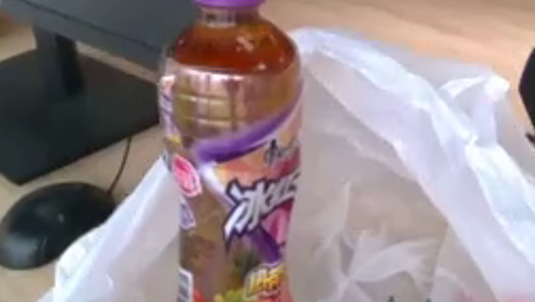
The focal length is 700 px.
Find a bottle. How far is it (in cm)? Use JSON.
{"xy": [232, 64], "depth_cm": 27.6}
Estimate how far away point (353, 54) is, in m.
0.39
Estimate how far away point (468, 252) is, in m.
0.39
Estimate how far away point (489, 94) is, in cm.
40.8
